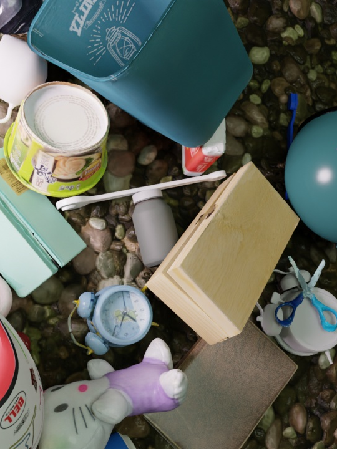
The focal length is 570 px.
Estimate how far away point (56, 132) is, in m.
0.73
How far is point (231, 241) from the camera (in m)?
0.76
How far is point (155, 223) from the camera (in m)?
0.81
